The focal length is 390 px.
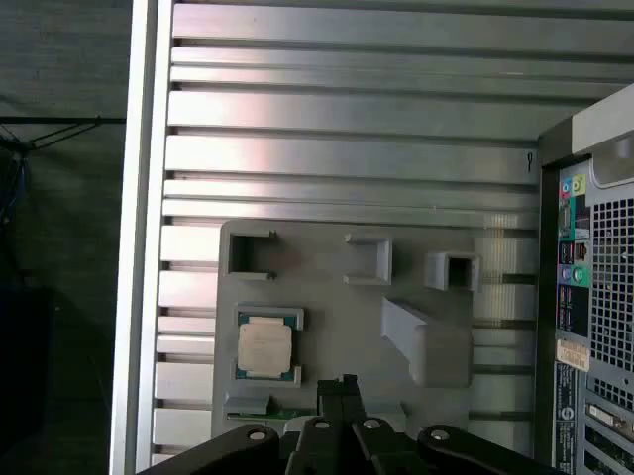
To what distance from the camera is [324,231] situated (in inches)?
13.27

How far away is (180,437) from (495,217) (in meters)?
0.335

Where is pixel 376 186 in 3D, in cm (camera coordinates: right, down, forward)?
(5.4, -4.8, 34.5)

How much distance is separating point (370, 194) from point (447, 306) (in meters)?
0.116

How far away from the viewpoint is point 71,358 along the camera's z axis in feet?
3.898

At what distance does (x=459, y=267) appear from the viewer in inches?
12.63

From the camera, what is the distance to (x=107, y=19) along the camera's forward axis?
4.119 ft

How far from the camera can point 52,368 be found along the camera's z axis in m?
1.187

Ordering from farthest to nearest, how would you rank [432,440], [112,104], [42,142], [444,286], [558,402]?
[112,104]
[42,142]
[558,402]
[444,286]
[432,440]

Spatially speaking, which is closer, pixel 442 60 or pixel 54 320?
pixel 442 60

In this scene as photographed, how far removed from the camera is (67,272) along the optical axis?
1.203m

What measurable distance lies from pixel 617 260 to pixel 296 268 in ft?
0.758

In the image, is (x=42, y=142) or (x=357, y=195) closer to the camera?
(x=357, y=195)

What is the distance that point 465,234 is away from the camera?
338 millimetres

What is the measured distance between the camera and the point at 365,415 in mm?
124

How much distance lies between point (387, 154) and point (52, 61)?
1.377 meters

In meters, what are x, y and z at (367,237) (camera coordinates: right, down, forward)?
(0.039, -0.003, 0.299)

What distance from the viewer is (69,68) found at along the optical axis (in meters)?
1.247

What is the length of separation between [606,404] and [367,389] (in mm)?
176

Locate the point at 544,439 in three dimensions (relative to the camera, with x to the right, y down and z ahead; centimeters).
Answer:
(19.2, 16.6, 32.5)

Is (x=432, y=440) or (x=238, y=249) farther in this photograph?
(x=238, y=249)

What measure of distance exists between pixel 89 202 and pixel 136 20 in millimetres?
1027

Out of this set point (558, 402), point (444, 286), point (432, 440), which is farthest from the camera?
point (558, 402)
